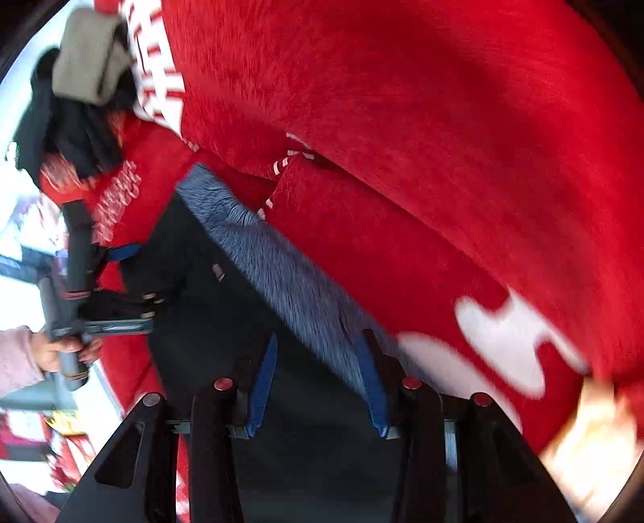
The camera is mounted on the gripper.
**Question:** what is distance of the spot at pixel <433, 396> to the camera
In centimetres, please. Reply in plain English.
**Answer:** The estimated depth of the spot at pixel <433, 396> from the camera is 6.9 centimetres.

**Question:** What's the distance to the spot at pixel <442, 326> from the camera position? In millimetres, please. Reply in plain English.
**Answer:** From the viewpoint of this photo, the spot at pixel <442, 326> is 166 millimetres away.

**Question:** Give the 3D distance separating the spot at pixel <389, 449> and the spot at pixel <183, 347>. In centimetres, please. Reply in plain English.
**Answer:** The straight-line distance between the spot at pixel <389, 449> and the spot at pixel <183, 347> is 21.5 centimetres.

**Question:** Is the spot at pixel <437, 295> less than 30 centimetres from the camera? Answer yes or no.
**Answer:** Yes

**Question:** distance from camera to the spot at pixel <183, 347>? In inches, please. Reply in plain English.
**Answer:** The z-distance from the camera to the spot at pixel <183, 347> is 8.9 inches.

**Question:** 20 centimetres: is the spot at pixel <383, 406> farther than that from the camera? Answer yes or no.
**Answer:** No

